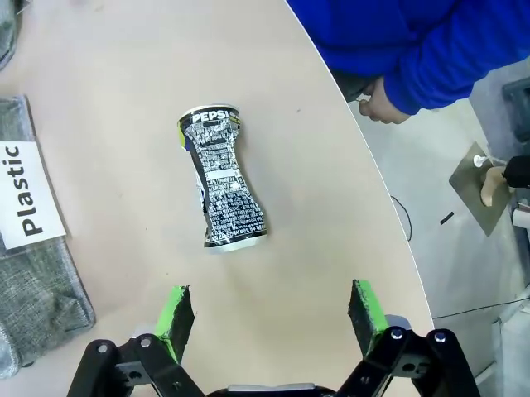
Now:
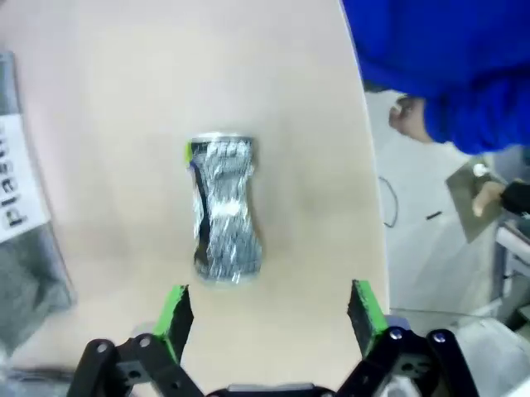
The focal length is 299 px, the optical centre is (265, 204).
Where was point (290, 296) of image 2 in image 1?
[305, 267]
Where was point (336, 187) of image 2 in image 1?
[321, 149]
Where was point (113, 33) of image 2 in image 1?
[107, 65]
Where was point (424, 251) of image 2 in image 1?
[447, 254]
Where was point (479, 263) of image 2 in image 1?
[505, 251]
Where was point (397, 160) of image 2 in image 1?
[397, 174]
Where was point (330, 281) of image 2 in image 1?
[341, 243]
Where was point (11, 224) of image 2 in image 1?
[26, 233]
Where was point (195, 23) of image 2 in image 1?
[171, 44]
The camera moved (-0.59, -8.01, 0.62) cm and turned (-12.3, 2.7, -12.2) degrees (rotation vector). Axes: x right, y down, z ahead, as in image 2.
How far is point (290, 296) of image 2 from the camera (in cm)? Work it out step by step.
In image 1: (305, 267)
Lens distortion: small
With the camera's turn undone = (305, 267) rotated by (12.3, -2.7, 12.2) degrees = (283, 208)
Disparity in y = 208 - 296 = -88 px
Pixels from centre = 208 - 204 = 4 px
Depth = (focal length × move down - pixels from centre × move ahead) / disparity = (299 × (-8.01) - 4 × 0.62) / (-88) = (-2394.99 - 2.48) / (-88) = -2397.47 / (-88) = 27.2 cm
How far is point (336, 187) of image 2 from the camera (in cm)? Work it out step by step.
In image 1: (321, 149)
Lens distortion: small
With the camera's turn undone = (321, 149) rotated by (12.3, -2.7, 12.2) degrees = (327, 93)
Disparity in y = 93 - 187 = -94 px
Pixels from centre = 93 - 204 = -111 px
Depth = (focal length × move down - pixels from centre × move ahead) / disparity = (299 × (-8.01) - (-111) × 0.62) / (-94) = (-2394.99 - (-68.82)) / (-94) = -2326.17 / (-94) = 24.7 cm
